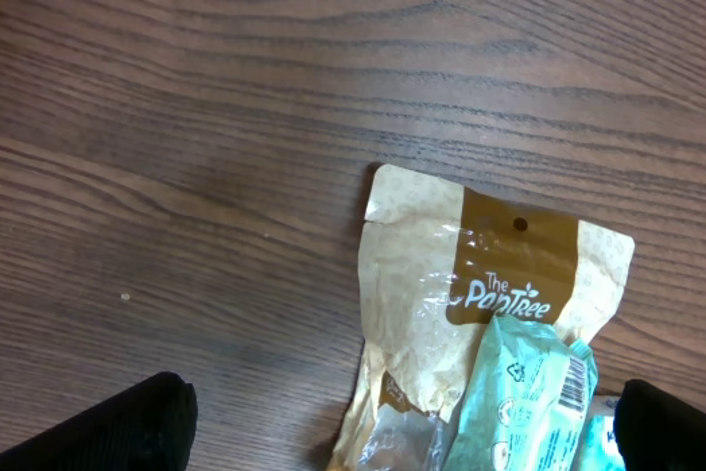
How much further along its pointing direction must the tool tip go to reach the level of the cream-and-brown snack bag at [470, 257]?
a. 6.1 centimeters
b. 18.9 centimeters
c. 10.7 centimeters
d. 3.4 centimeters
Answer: c
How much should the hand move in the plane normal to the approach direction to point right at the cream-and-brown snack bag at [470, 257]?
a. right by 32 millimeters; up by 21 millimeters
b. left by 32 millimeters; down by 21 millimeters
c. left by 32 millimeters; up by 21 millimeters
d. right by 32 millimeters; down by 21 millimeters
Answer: d
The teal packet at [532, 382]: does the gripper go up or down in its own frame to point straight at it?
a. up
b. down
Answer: b
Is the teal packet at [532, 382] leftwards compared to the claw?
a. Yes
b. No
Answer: b
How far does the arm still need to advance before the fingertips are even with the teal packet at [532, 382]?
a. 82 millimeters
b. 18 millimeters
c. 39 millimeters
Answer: a
